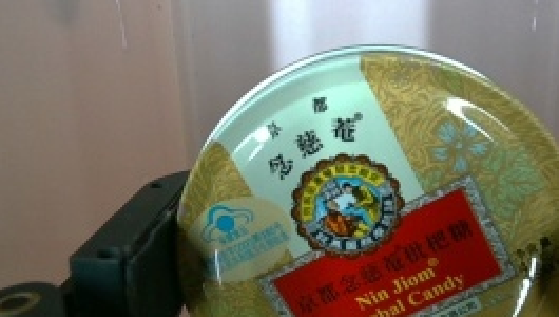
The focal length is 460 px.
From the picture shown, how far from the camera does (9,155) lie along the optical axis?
0.19 m

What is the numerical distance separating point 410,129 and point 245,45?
4.63 inches

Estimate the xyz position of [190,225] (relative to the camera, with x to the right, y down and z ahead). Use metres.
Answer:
(-0.013, 0.010, 0.071)

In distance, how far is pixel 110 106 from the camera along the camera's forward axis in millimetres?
181

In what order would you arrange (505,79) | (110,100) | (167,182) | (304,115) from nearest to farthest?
(304,115)
(167,182)
(505,79)
(110,100)

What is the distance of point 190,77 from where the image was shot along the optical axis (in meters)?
0.17

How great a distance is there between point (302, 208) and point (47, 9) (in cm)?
15.1

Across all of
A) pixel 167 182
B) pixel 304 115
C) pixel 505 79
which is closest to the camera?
pixel 304 115

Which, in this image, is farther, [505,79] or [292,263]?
[505,79]

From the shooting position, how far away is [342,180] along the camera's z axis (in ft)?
0.21

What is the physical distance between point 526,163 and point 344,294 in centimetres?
3.3

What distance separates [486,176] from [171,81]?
0.447ft

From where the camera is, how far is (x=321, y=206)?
0.07 meters

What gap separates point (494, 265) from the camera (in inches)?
2.59

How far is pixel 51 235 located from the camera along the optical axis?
19.6cm

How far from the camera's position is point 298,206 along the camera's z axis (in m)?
0.07

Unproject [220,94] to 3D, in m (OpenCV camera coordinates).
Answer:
(-0.021, -0.024, 0.175)

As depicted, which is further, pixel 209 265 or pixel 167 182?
pixel 167 182

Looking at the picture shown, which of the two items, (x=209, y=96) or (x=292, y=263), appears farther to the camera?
(x=209, y=96)

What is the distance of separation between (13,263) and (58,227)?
0.093ft

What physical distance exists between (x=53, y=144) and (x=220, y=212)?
0.469 ft

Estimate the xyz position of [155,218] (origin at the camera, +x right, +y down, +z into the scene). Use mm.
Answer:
(-19, 10, 75)

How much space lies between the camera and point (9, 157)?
191 millimetres
